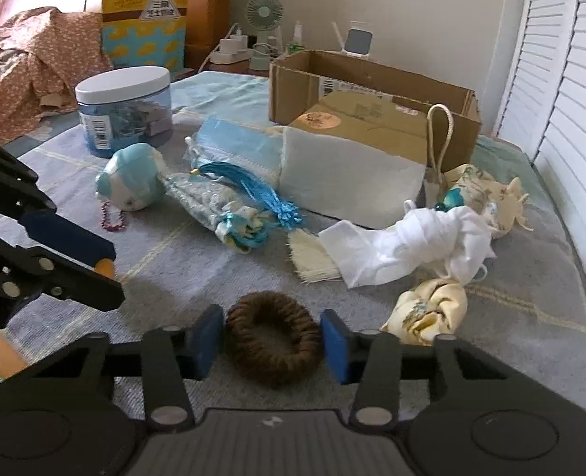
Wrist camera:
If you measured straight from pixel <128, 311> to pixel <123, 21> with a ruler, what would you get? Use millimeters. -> 900
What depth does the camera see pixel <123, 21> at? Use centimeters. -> 71.3
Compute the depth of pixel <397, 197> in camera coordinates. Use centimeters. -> 21.8
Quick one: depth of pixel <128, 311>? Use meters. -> 0.166
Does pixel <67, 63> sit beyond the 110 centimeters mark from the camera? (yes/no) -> No
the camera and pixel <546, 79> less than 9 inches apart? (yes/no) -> No
